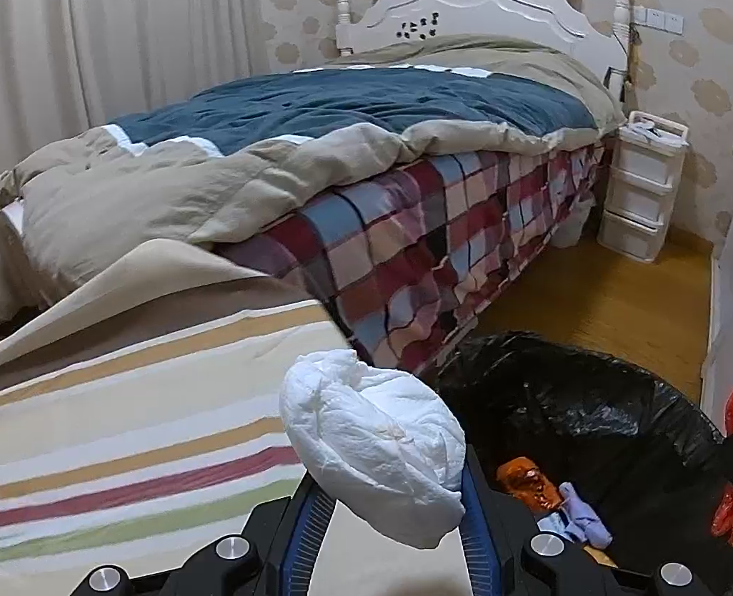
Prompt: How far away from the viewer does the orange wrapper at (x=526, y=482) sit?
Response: 13.3 inches

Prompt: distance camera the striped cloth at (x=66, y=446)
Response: 8.2 inches

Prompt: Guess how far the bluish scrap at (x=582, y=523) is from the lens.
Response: 11.7 inches

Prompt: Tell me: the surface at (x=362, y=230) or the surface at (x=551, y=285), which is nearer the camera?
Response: the surface at (x=362, y=230)

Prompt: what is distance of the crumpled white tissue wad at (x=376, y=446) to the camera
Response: 3.5 inches

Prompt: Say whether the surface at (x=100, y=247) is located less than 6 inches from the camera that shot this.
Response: no

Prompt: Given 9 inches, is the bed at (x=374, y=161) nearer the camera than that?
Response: no

